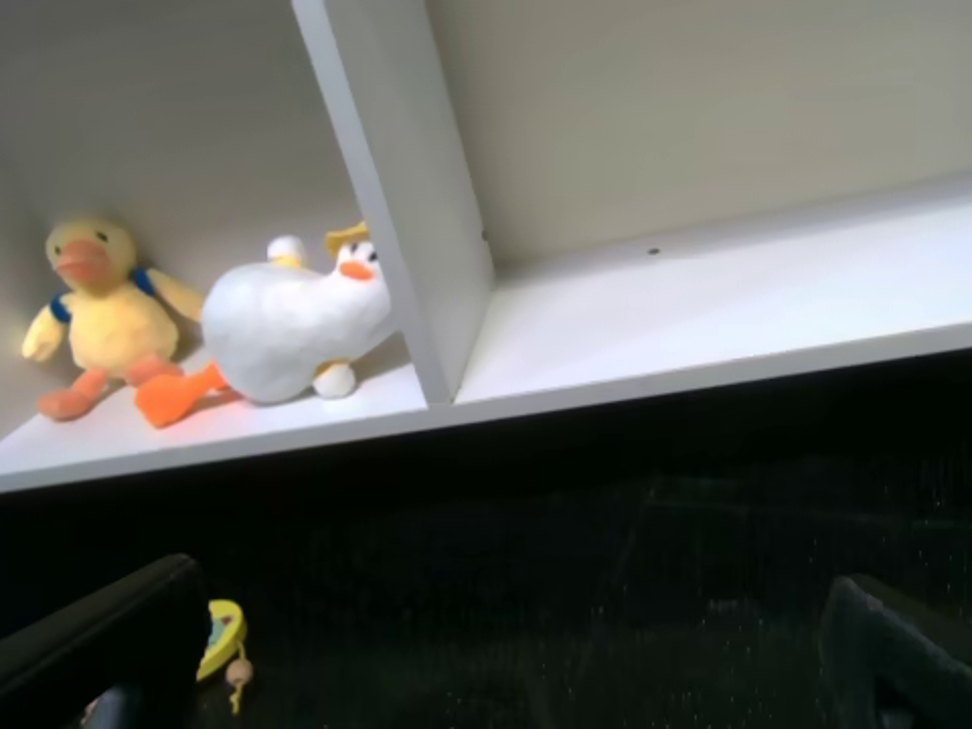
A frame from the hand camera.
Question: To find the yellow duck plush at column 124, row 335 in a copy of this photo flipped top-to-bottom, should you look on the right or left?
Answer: left

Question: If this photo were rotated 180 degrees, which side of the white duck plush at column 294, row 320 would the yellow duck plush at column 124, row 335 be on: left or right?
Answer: right

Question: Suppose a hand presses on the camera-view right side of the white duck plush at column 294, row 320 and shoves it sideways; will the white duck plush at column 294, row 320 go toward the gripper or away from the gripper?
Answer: away from the gripper

